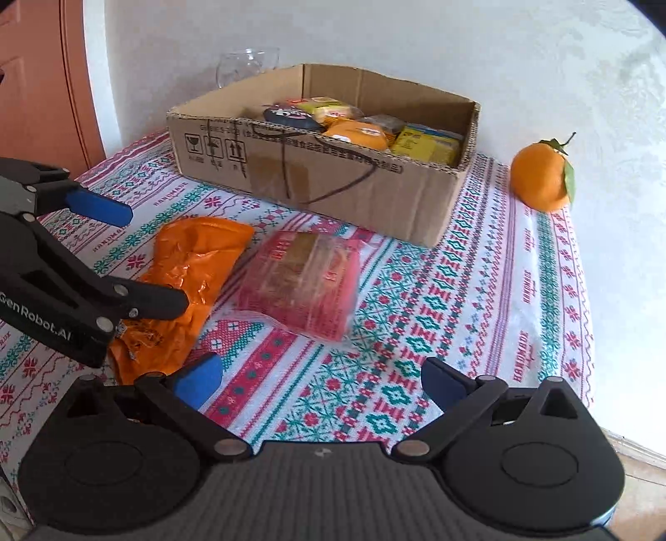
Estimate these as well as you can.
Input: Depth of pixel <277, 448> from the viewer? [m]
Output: 0.055 m
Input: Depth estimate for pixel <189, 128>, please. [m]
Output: 0.223 m
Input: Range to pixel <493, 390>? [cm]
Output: 8.0 cm
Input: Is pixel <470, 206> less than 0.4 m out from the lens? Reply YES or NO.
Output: YES
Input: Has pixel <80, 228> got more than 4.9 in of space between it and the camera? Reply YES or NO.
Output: YES
